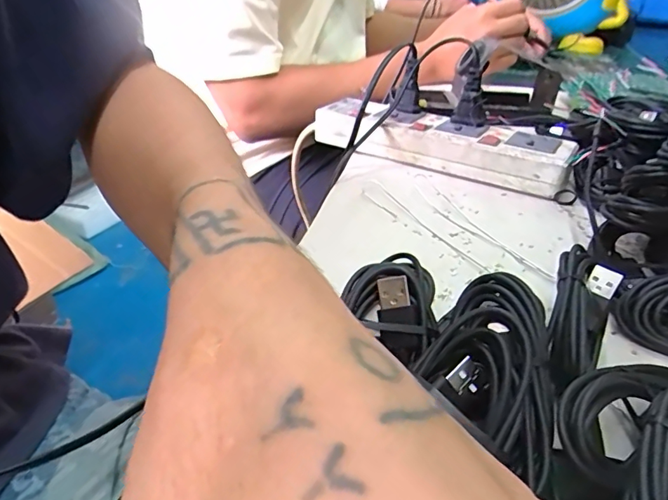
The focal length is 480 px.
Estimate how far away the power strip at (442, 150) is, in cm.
40.0
